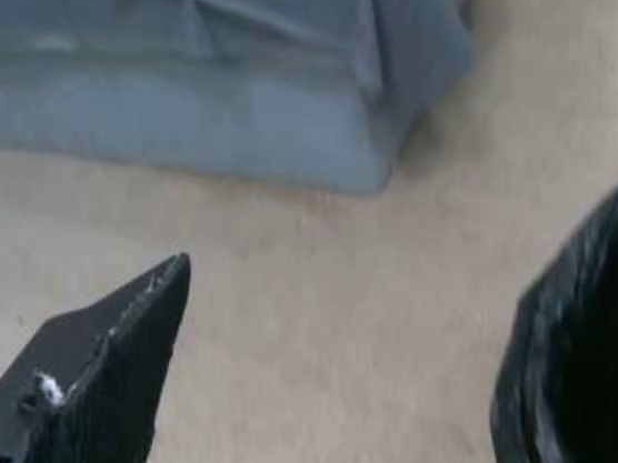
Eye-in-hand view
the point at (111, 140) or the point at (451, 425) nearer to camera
the point at (451, 425)
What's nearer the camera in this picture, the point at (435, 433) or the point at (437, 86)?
the point at (435, 433)
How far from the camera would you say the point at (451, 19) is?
0.638 meters
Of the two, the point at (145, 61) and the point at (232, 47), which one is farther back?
the point at (145, 61)
